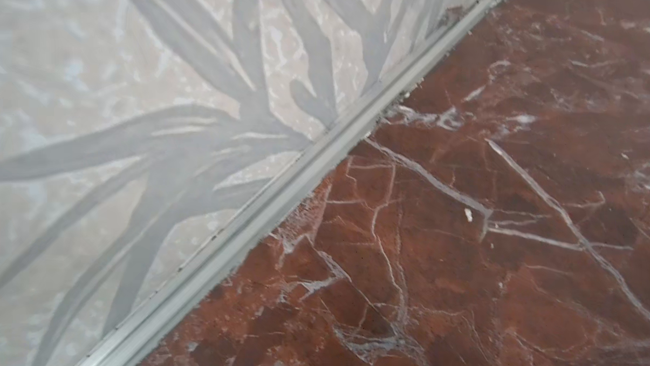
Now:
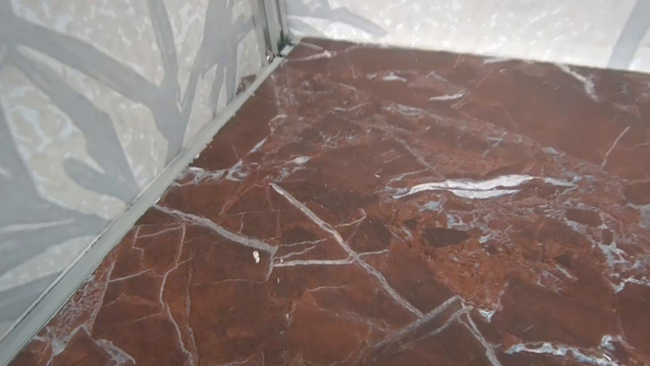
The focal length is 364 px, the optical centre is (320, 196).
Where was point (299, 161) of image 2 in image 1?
[522, 120]
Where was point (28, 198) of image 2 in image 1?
[262, 111]
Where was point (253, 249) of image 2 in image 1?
[465, 206]
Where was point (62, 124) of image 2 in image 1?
[296, 47]
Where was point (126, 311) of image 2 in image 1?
[342, 233]
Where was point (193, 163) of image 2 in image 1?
[403, 102]
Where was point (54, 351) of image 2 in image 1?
[285, 249]
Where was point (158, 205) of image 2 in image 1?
[368, 139]
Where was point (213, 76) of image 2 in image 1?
[421, 6]
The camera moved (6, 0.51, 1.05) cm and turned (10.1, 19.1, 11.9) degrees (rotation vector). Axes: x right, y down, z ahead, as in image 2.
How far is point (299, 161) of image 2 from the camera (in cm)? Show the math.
Same point in image 1: (522, 120)
Lens distortion: small
Without the rotation = (522, 120) rotated by (-10.1, -19.1, -11.9) degrees = (371, 167)
Shift in x = 371 - 299 = 72 px
Pixels from centre = 371 - 320 = 51 px
Depth = (focal length * move right - pixels from centre * move ahead) / shift = (364 * 6 - 51 * 1.05) / 72 = (2184 - 53.55) / 72 = 2130.45 / 72 = 29.6 cm
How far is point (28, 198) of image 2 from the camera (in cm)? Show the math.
Same point in image 1: (262, 111)
Lens distortion: small
Without the rotation = (262, 111) rotated by (-10.1, -19.1, -11.9) degrees = (117, 199)
Shift in x = 117 - 28 = 89 px
Pixels from centre = 117 - 320 = -203 px
Depth = (focal length * move right - pixels from centre * move ahead) / shift = (364 * 6 - (-203) * 1.05) / 89 = (2184 - (-213.15)) / 89 = 2397.15 / 89 = 26.9 cm
